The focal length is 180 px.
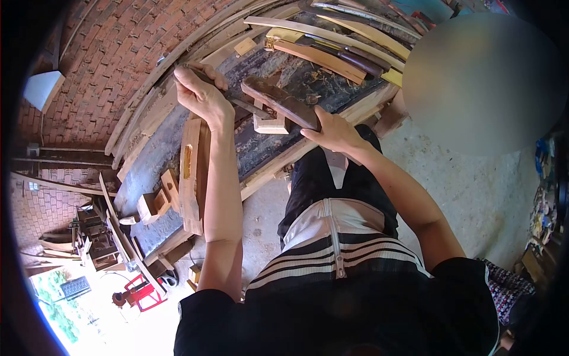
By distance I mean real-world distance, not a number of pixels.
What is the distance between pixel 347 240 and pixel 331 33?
0.584 m

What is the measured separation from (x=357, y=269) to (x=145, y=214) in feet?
2.380

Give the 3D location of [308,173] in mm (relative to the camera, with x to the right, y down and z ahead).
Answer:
(60, -22, 609)

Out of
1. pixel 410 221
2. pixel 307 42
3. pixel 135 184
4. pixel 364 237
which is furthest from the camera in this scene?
pixel 135 184

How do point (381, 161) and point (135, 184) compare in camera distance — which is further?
point (135, 184)

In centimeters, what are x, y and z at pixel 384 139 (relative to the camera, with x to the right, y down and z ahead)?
(58.8, -25.2, 101.3)

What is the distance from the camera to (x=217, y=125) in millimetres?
251

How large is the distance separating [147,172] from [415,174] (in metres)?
1.504

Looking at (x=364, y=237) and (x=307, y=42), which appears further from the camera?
(x=307, y=42)

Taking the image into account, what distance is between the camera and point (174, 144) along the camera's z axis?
0.562 meters

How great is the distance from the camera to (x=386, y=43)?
0.395 meters

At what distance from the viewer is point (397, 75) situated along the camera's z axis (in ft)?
1.307

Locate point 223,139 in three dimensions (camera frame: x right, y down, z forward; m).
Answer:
(-0.103, -0.062, 0.264)

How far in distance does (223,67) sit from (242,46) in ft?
0.330

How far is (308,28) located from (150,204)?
2.727 feet

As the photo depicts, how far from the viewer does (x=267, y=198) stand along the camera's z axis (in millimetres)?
1189

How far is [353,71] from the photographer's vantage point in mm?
419

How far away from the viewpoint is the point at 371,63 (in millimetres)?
385

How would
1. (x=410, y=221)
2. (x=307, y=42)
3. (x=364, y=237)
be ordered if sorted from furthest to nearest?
(x=307, y=42), (x=410, y=221), (x=364, y=237)

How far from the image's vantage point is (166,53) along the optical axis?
0.914 metres

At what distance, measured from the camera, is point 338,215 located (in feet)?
1.225

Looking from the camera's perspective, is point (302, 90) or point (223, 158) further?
point (302, 90)

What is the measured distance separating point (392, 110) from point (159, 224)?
114.1 cm
